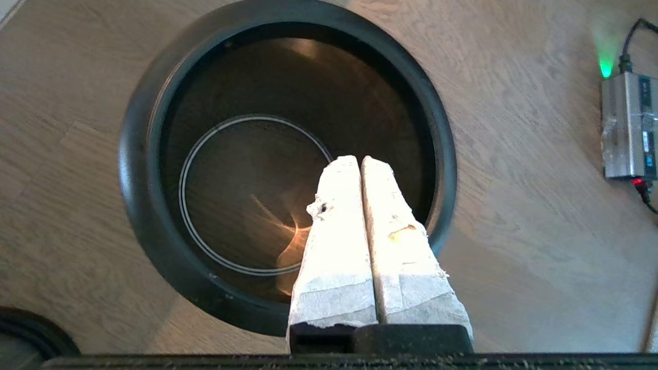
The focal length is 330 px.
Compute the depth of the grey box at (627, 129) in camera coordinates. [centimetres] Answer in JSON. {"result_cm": 65.5}
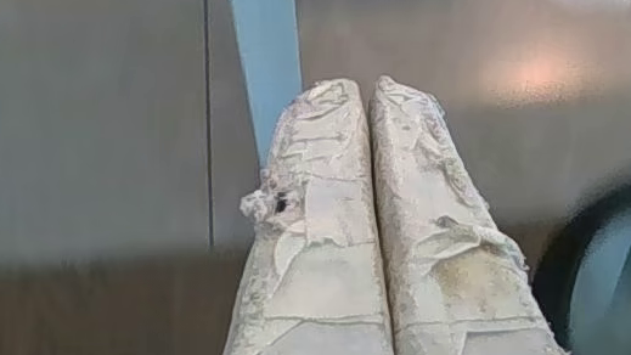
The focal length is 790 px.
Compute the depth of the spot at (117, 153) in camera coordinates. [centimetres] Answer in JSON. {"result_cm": 85.5}
